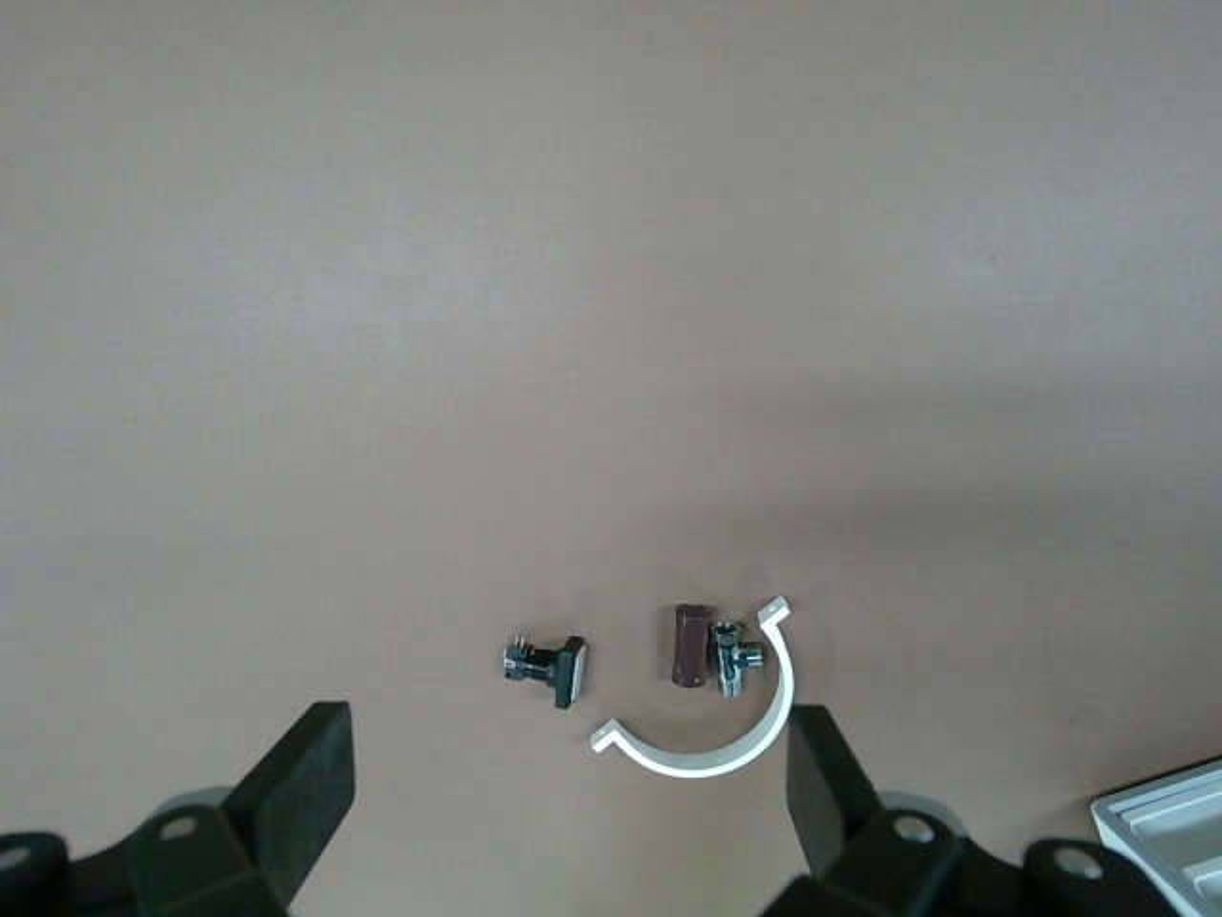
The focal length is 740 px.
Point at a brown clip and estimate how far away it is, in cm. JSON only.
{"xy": [692, 644], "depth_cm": 58.5}
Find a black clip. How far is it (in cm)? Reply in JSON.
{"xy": [550, 667], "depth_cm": 59.5}
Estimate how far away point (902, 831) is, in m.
0.10
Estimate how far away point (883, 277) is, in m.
0.56
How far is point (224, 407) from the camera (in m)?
0.58
